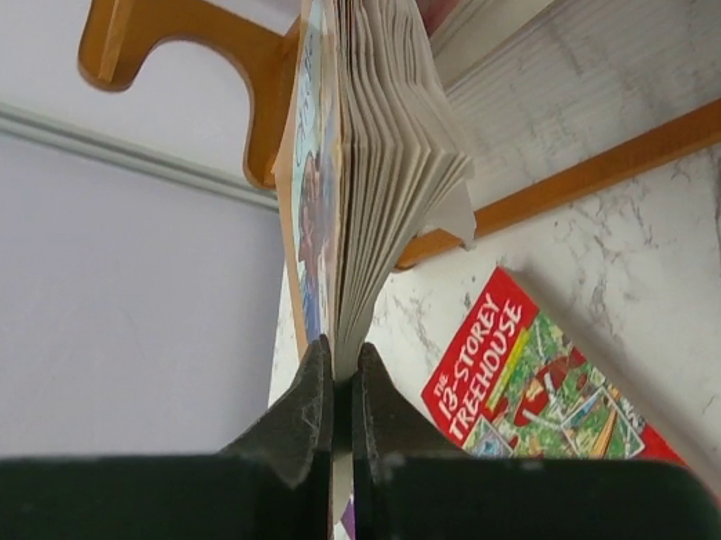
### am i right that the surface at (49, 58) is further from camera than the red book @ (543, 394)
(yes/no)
Yes

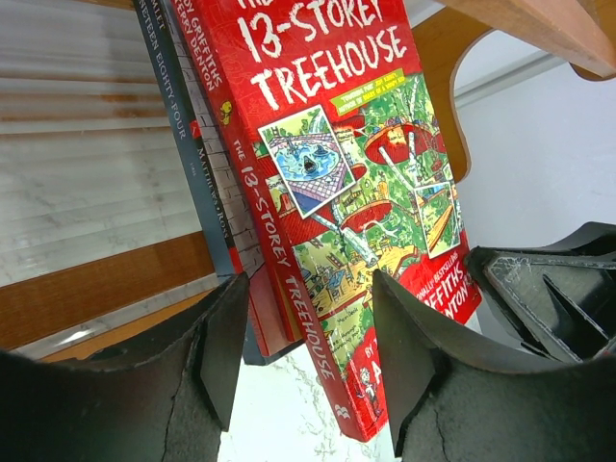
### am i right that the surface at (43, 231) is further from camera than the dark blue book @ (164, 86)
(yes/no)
Yes

